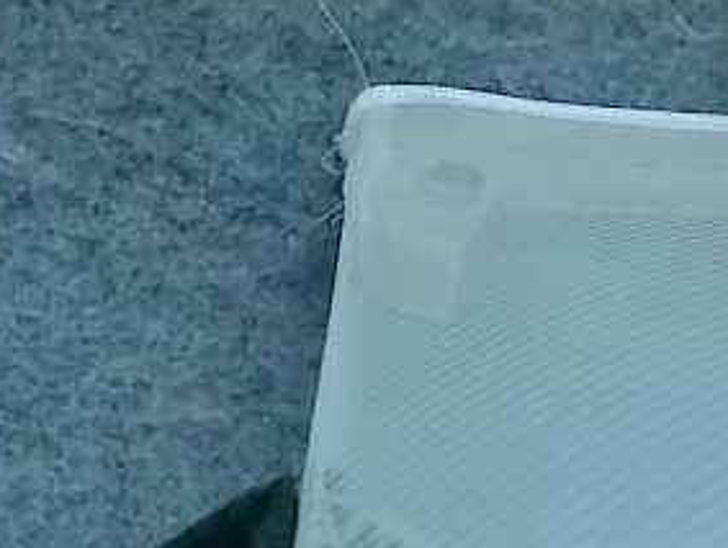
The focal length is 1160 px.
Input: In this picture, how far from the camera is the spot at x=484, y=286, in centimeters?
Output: 23.7 centimeters
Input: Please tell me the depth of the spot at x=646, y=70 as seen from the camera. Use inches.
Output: 9.8 inches
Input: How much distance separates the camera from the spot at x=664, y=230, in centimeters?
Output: 23.7 centimeters
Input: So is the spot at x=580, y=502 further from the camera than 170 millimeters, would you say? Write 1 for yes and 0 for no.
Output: 1
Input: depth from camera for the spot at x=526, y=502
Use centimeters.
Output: 23.7 centimeters
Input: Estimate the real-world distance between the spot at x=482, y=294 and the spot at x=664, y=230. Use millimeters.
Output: 39 millimeters
